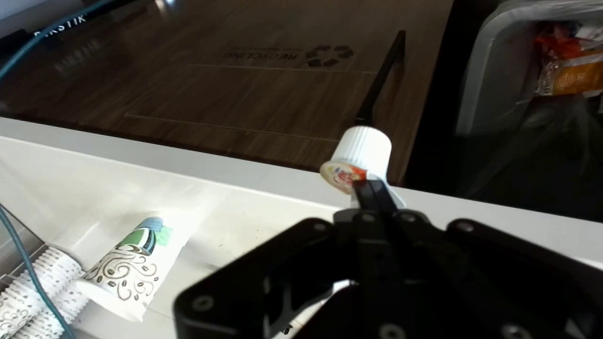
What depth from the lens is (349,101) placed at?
423 millimetres

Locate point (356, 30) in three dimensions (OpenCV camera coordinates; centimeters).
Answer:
(8.7, -23.2, 57.2)

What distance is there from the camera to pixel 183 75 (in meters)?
0.55

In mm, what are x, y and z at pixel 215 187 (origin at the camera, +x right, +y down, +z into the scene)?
(-88, 17, 346)

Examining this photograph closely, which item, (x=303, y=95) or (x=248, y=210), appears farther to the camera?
(x=303, y=95)

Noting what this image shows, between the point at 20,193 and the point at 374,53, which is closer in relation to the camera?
the point at 374,53

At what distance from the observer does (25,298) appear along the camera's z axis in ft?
2.35

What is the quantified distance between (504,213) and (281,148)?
0.22m

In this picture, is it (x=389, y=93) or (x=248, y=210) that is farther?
(x=389, y=93)

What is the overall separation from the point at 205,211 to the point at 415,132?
251 mm

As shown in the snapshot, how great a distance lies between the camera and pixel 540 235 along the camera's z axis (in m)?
0.25

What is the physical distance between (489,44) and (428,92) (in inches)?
4.12

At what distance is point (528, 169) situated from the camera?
637 mm

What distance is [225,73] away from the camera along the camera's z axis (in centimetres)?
53.4

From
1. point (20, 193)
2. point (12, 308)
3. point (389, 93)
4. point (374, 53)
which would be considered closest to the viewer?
point (389, 93)

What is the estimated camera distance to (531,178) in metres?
0.63

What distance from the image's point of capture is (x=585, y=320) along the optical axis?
88mm

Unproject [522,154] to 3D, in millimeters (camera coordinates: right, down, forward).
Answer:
(410, -31, 651)

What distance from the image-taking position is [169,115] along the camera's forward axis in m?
0.47

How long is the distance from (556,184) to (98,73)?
83.4cm

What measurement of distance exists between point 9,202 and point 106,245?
0.25 m

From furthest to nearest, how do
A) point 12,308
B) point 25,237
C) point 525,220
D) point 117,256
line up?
point 25,237, point 12,308, point 117,256, point 525,220

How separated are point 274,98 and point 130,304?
0.970 feet
